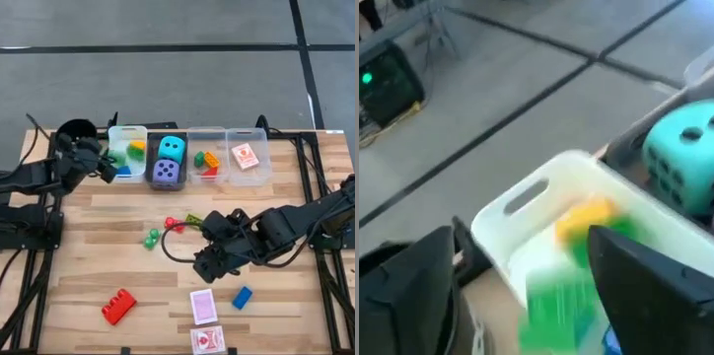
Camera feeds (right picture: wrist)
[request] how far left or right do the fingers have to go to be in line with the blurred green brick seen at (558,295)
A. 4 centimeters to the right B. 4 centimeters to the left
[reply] A
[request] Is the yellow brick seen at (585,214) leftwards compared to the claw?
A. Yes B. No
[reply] B
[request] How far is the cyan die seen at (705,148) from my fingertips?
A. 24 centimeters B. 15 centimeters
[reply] A
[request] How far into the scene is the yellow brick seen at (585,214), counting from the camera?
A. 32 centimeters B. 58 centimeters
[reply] A
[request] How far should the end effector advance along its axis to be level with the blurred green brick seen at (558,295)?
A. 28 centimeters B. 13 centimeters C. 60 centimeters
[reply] B
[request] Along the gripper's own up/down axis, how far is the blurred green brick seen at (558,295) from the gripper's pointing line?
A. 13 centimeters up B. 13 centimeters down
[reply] B
